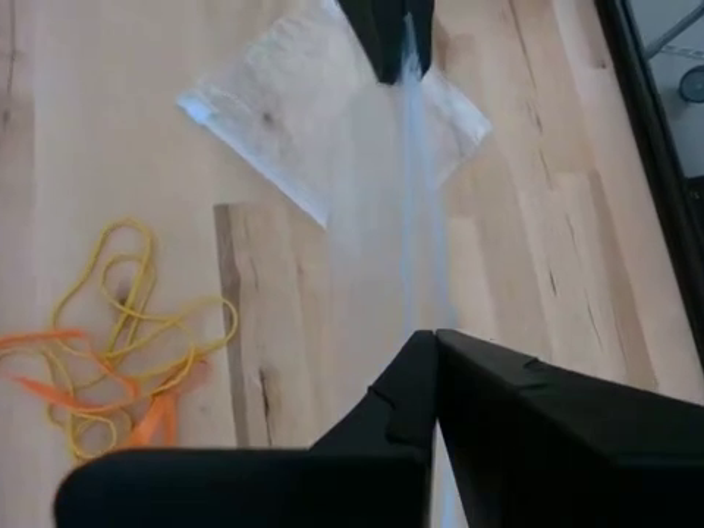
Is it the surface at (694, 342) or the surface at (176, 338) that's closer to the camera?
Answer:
the surface at (176, 338)
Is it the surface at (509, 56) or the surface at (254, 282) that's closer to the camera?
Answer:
the surface at (254, 282)
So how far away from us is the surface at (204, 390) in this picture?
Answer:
approx. 0.263 m
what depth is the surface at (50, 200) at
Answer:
approx. 0.268 m
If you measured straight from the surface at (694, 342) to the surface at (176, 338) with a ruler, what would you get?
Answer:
approx. 0.389 m
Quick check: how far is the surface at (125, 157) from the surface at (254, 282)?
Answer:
approx. 0.103 m
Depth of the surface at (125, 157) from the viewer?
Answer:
approx. 0.284 m
